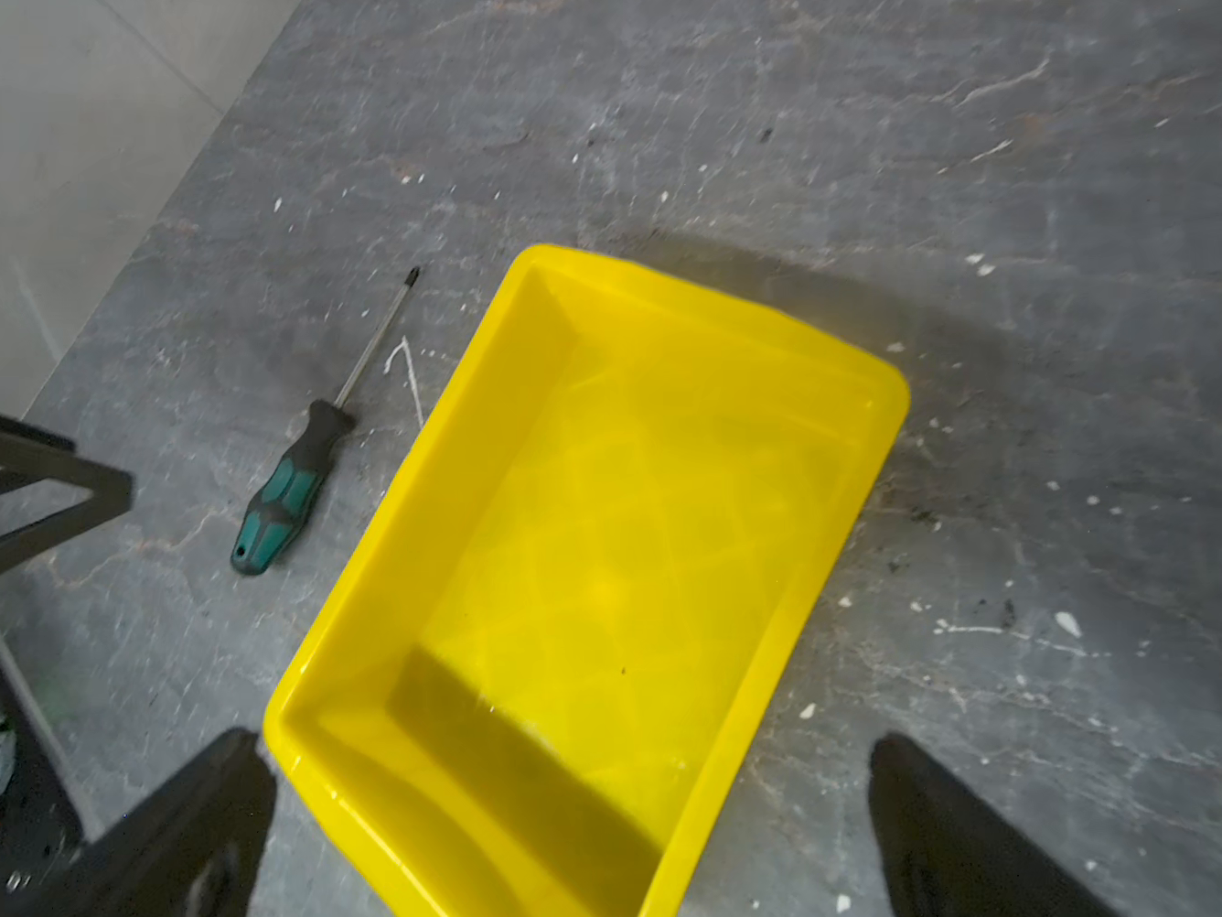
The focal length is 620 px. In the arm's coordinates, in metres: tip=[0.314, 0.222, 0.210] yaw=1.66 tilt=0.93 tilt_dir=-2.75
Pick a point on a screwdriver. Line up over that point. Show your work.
Screwdriver: pixel (278, 509)
Going straight down, the gripper lands at: (733, 709)
Gap right in the image ≈ -0.257 m
Gap up in the image ≈ 0.102 m
Image right, in the arm's axes = (cos(yaw), sin(yaw)) = (cos(1.66), sin(1.66)) = (-0.089, 0.996)
Image up, in the arm's axes = (-sin(yaw), cos(yaw)) = (-0.996, -0.089)
Move = gap right × image right + gap up × image up = -0.257 × (-0.089, 0.996) + 0.102 × (-0.996, -0.089) = (-0.079, -0.265) m
Goal = tip + move = (0.314, 0.222) + (-0.079, -0.265) = (0.235, -0.043) m
Length of the move = √((-0.079)² + (-0.265)²) = 0.277 m
Lined up before the move (within 0.02 m)? 0.277 ≥ 0.02, so no
